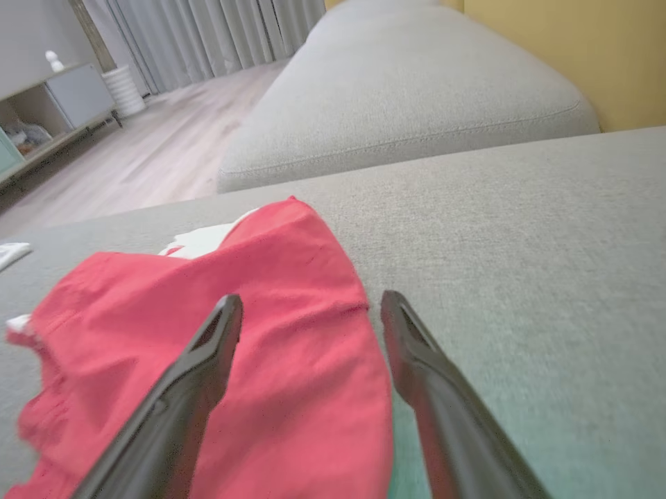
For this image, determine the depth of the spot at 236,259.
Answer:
14.6 cm
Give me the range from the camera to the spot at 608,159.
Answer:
25.9 cm
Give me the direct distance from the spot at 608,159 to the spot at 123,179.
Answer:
197.0 cm
